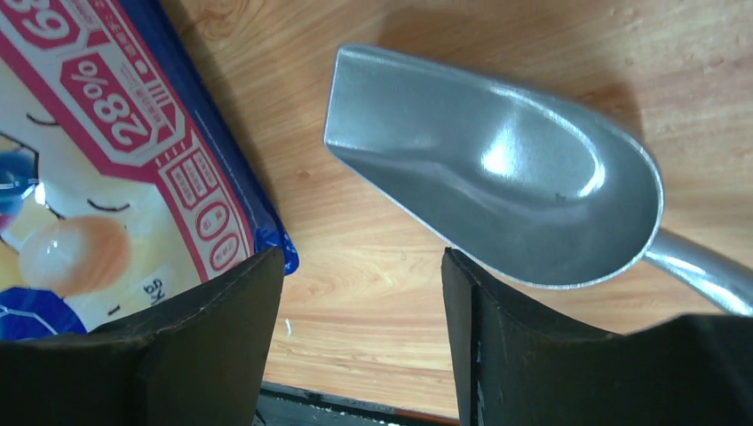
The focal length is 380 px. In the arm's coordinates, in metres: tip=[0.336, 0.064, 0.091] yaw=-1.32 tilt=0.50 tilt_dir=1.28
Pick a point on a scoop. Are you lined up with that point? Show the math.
Scoop: at (511, 168)
Going straight down, the gripper lands at: (401, 197)
Error right in the picture ≈ 0.043 m
Error up in the picture ≈ 0.013 m
Picture right, in the arm's axes = (cos(yaw), sin(yaw)) = (cos(-1.32), sin(-1.32)) = (0.248, -0.969)
Picture up, in the arm's axes = (-sin(yaw), cos(yaw)) = (0.969, 0.248)
Move = error right × picture right + error up × picture up = 0.043 × (0.248, -0.969) + 0.013 × (0.969, 0.248) = (0.023, -0.038) m
Goal = tip + move = (0.336, 0.064) + (0.023, -0.038) = (0.359, 0.026) m
Distance to move = √(0.023² + (-0.038)²) = 0.044 m
Lined up (within 0.02 m)? 0.044 ≥ 0.02, so no
